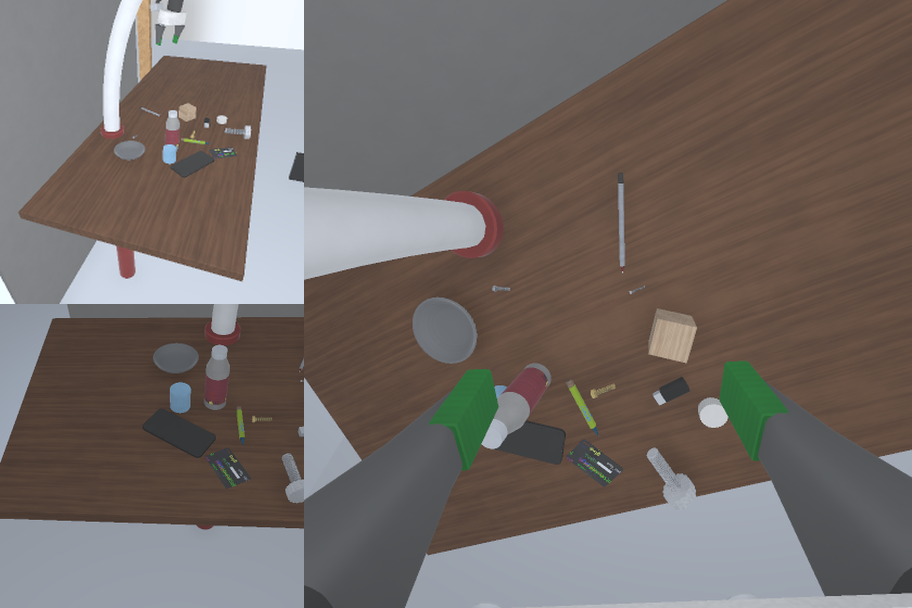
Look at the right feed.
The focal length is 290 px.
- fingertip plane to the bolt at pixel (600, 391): 27 cm.
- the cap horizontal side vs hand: Right.
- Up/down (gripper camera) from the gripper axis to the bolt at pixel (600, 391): Down.
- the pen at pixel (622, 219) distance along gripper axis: 30 cm.
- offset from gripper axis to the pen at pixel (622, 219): Right 2 cm / up 3 cm.
